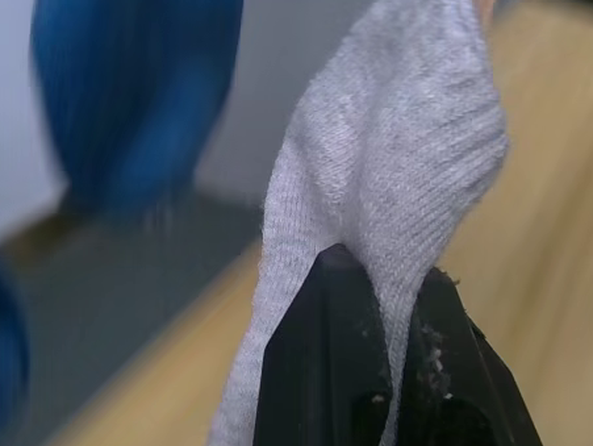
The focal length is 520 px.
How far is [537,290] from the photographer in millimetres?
243

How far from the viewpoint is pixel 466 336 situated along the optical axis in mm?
66

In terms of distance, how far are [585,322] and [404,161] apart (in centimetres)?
20.3

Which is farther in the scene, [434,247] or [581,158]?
[581,158]

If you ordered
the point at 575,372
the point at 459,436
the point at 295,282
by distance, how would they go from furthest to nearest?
1. the point at 575,372
2. the point at 295,282
3. the point at 459,436

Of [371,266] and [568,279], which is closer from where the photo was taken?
[371,266]

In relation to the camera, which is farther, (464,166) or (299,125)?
(299,125)

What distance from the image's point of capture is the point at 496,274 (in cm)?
25.1

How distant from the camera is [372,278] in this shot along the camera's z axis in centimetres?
7.1

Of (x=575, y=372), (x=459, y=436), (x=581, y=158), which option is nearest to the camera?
(x=459, y=436)

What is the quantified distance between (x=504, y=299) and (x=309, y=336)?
20.2 centimetres

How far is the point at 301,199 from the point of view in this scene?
10.6 centimetres

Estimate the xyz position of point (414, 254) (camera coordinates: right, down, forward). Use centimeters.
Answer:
(1.6, 0.4, 6.9)

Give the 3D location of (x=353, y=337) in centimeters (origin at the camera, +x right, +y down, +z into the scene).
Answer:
(0.7, 1.4, 6.3)

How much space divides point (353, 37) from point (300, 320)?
2.54 inches

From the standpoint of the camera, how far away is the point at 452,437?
0.06 meters

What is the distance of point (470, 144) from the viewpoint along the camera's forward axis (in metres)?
0.07

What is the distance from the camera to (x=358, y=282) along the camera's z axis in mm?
70

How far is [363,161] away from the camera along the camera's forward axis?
0.08m

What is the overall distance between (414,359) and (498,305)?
192mm

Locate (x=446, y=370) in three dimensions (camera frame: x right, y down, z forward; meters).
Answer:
(0.018, 0.018, 0.062)

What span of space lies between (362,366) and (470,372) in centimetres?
1.4
